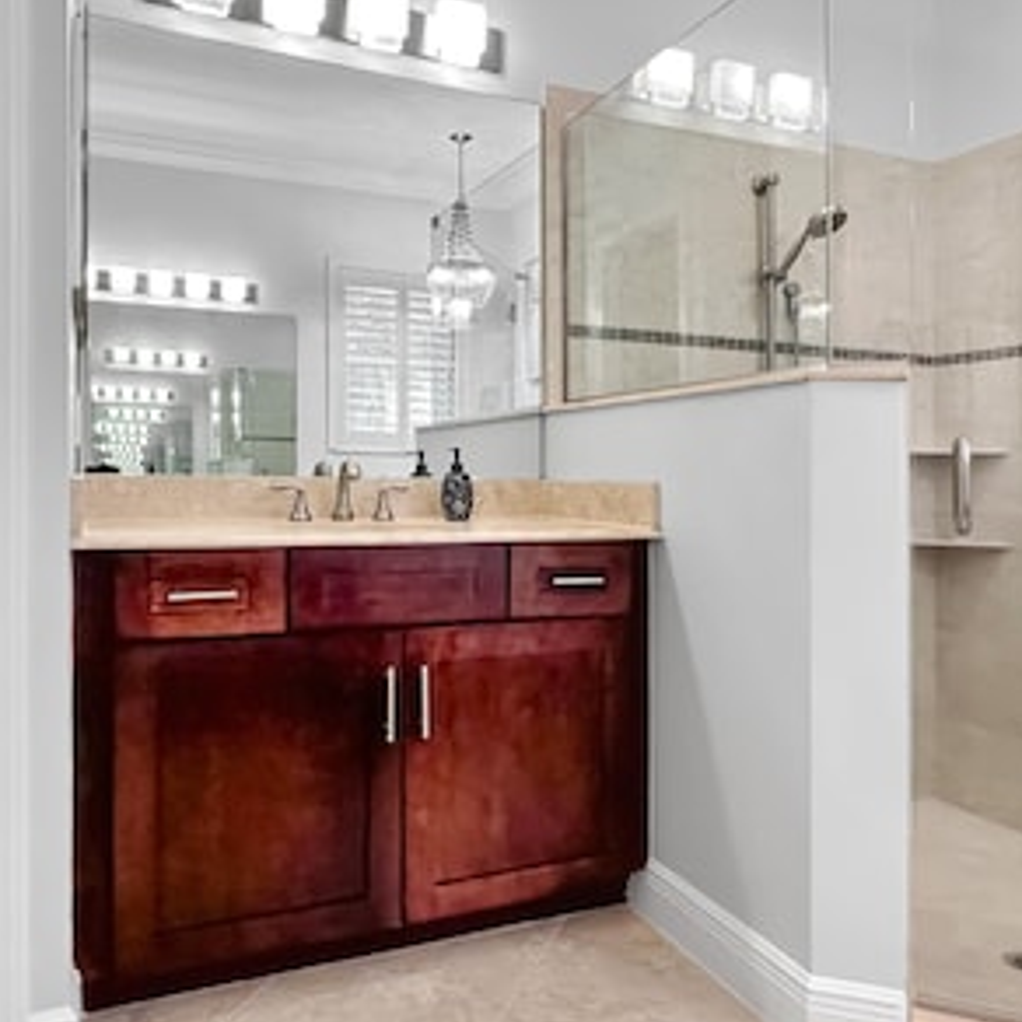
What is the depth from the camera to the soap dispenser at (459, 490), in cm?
249.0
